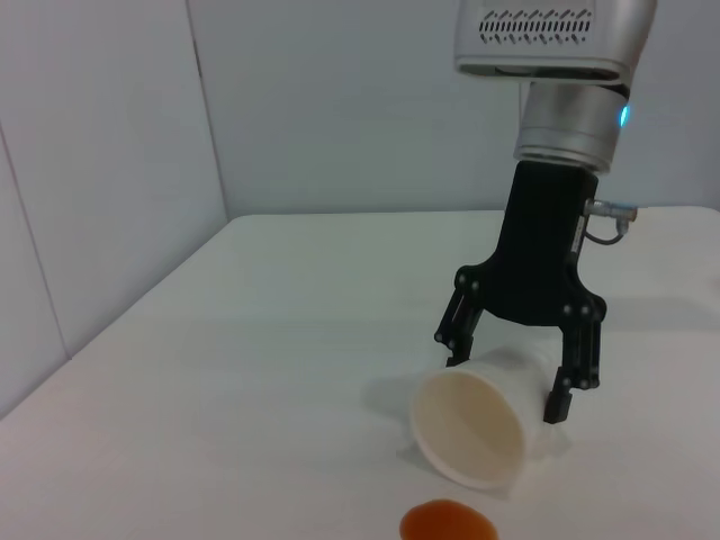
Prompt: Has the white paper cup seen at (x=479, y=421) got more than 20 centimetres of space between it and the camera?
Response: Yes

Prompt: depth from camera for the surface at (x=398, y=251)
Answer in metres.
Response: ~0.764 metres

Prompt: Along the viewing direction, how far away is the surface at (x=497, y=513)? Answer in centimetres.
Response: ~38.5 centimetres

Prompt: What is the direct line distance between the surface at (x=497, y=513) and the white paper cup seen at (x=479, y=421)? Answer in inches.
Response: ~2.1 inches

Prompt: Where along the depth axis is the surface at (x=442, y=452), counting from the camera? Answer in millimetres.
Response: ~425 millimetres

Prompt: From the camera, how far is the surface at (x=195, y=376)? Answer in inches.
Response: ~21.5 inches

